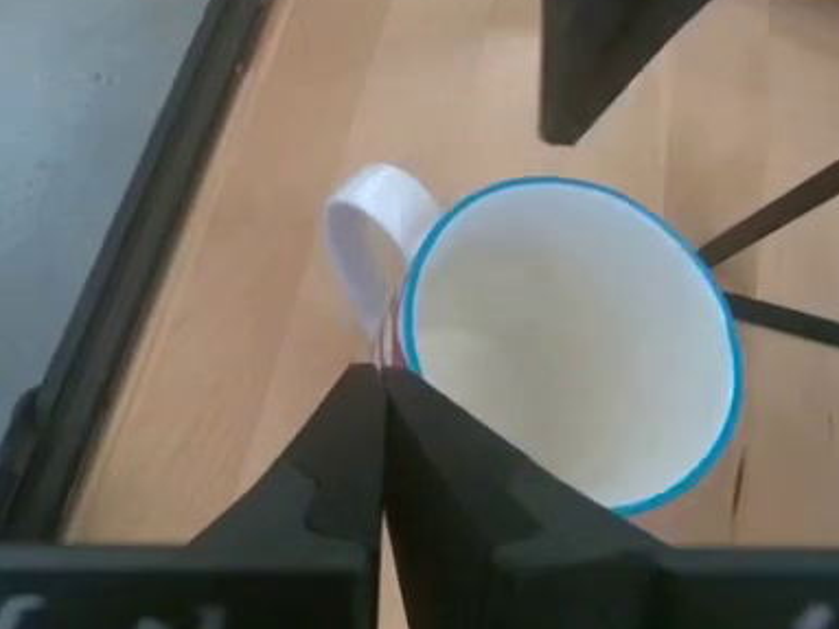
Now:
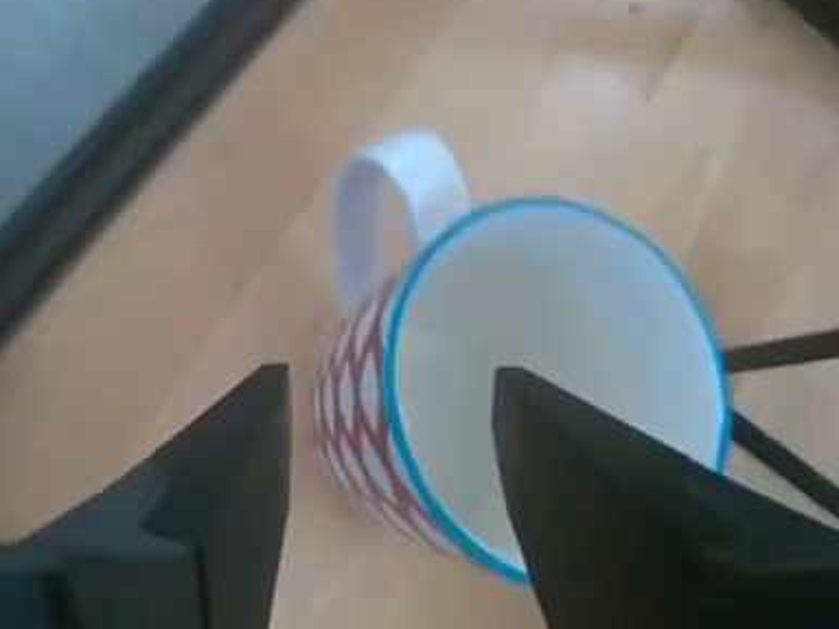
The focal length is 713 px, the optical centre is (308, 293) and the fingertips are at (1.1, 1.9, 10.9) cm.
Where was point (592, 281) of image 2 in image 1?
[566, 244]
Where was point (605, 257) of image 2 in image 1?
[569, 219]
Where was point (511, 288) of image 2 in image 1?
[496, 275]
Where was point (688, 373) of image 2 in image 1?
[678, 296]
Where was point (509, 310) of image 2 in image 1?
[502, 294]
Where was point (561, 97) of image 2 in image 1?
[497, 77]
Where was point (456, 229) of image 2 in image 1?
[434, 235]
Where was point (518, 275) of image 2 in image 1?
[498, 262]
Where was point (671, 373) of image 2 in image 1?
[664, 296]
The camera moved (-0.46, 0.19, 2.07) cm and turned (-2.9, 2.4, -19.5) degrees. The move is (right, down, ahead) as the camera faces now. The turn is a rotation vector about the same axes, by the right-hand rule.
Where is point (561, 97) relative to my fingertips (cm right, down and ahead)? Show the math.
In image 1: (497, 77)
Lens distortion: small
Corrected for the turn = (497, 77) rotated by (2.9, -2.4, 19.5) degrees = (536, 112)
Disparity in x = 536 - 561 = -25 px
Pixels from centre = 536 - 308 = 228 px
Depth = (focal length * move right - pixels from centre * move ahead) / disparity = (713 * (-0.46) - 228 * 2.07) / (-25) = (-327.98 - 471.96) / (-25) = -799.94 / (-25) = 32.0 cm
Right of the camera = (x - centre x) * depth / focal length = (561 - 308) * 32.0 / 713 = 11.4 cm
Down from the camera = (y - centre y) * depth / focal length = (97 - 293) * 32.0 / 713 = -8.8 cm
Offset = (right, down, depth) - fingertips = (11.4, -8.8, 32.0) - (1.1, 1.9, 10.9) = (10.3, -10.7, 21.1) cm
Would closing now pinch that exact spot? no
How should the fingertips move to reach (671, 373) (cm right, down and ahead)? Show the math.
In image 1: (664, 296)
Lens distortion: small
Corrected for the turn = (664, 296) rotated by (2.9, -2.4, 19.5) degrees = (612, 372)
Disparity in x = 612 - 671 = -59 px
Pixels from centre = 612 - 308 = 304 px
Depth = (focal length * move right - pixels from centre * move ahead) / disparity = (713 * (-0.46) - 304 * 2.07) / (-59) = (-327.98 - 629.28) / (-59) = -957.26 / (-59) = 16.2 cm
Right of the camera = (x - centre x) * depth / focal length = (671 - 308) * 16.2 / 713 = 8.2 cm
Down from the camera = (y - centre y) * depth / focal length = (373 - 293) * 16.2 / 713 = 1.8 cm
Offset = (right, down, depth) - fingertips = (8.2, 1.8, 16.2) - (1.1, 1.9, 10.9) = (7.1, -0.1, 5.3) cm
Would closing now pinch that exact spot? no
